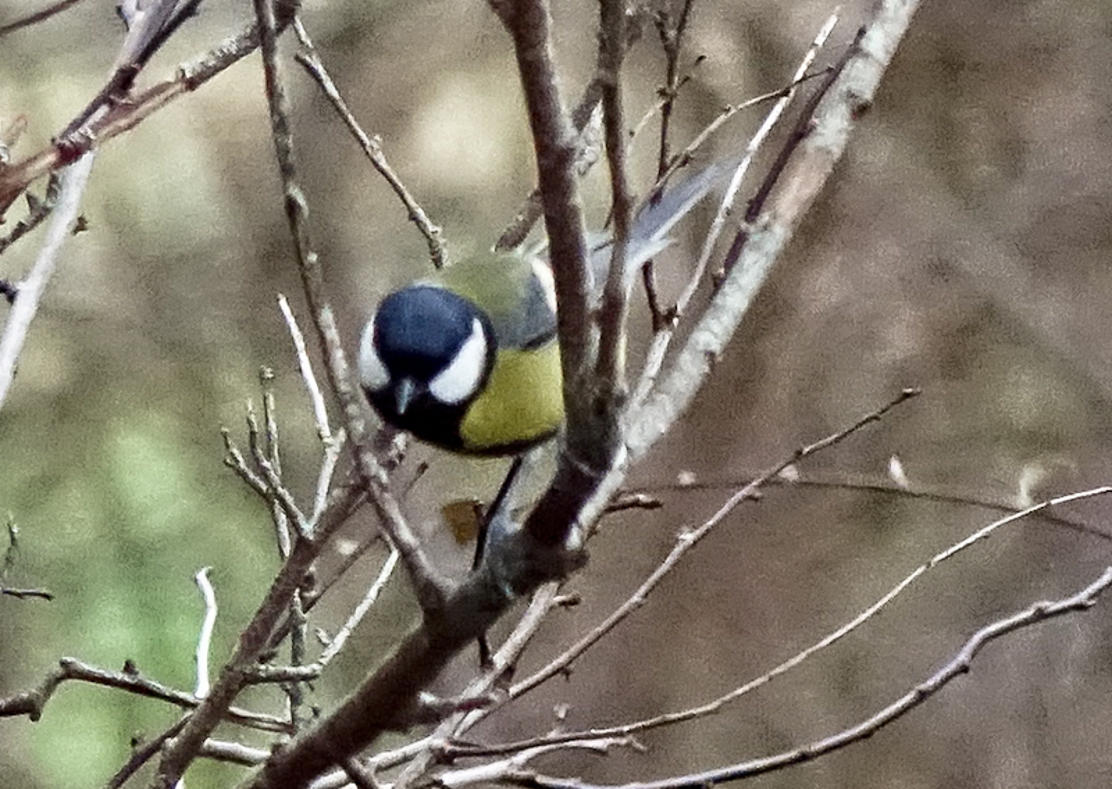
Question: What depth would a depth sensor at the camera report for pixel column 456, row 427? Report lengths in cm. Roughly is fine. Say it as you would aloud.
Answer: forty-four centimetres

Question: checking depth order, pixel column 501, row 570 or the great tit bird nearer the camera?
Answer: pixel column 501, row 570

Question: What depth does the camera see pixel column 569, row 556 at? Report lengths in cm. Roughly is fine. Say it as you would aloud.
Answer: thirty-four centimetres

